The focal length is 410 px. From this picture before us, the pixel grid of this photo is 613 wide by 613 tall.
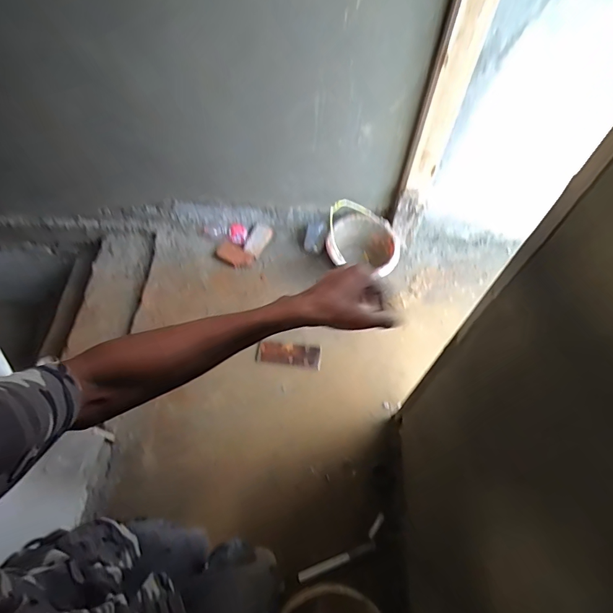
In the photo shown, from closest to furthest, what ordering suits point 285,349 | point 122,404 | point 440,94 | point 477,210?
point 122,404 → point 440,94 → point 285,349 → point 477,210

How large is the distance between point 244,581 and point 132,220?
170.5 cm

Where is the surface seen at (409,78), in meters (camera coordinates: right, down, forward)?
(0.360, -0.797, 1.432)

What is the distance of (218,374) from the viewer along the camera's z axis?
1647 mm

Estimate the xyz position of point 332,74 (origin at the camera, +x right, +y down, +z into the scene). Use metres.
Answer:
(0.088, -0.796, 1.408)

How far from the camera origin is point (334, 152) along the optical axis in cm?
168.6

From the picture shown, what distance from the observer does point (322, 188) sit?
71.83 inches

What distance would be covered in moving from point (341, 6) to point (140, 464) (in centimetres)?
163.0

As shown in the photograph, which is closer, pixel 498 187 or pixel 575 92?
pixel 575 92

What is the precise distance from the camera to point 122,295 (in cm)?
197.5

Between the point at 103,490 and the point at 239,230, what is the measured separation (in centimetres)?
118.7

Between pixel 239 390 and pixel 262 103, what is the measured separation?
3.584ft

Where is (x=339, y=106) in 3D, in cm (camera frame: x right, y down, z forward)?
(12.3, -74.0, 151.9)

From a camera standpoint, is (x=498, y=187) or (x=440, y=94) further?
(x=498, y=187)

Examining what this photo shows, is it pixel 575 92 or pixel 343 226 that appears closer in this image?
pixel 575 92

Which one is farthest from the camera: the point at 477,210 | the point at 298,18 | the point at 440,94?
the point at 477,210

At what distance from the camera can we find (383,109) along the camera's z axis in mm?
1518

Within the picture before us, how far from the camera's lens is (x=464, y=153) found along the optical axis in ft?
5.455

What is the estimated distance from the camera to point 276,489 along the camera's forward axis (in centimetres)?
148.7

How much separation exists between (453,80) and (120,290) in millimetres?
1644

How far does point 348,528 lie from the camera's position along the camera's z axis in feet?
4.537

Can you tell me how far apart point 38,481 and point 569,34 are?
1961mm

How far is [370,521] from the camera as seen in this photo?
1385 mm
